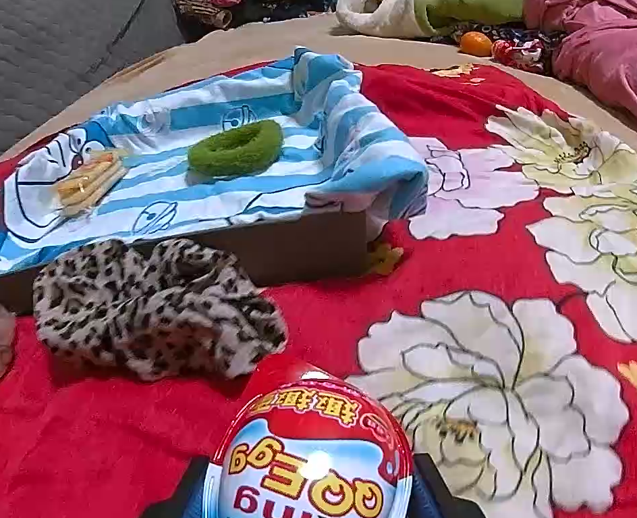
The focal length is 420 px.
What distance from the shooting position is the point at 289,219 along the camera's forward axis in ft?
0.621

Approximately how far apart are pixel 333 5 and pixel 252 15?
40.3cm

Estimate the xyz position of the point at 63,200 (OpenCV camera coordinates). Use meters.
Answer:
(-0.209, -0.061, 0.299)

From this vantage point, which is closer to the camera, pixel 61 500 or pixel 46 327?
pixel 61 500

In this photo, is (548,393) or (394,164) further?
(394,164)

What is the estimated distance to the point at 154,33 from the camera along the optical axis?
4.364 ft

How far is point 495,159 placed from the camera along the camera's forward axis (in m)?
0.288

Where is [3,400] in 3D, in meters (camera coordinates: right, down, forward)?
(-0.166, 0.063, 0.162)

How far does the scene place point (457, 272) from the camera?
182 mm

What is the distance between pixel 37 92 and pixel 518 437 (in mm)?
1173

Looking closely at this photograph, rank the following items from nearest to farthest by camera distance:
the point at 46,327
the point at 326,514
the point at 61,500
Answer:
the point at 326,514, the point at 61,500, the point at 46,327

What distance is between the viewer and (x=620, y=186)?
0.231 meters

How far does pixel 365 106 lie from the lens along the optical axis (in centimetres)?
24.7

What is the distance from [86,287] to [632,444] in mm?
229

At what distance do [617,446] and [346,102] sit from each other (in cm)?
24.1

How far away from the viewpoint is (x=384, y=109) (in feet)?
1.220

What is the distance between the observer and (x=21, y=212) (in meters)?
0.301
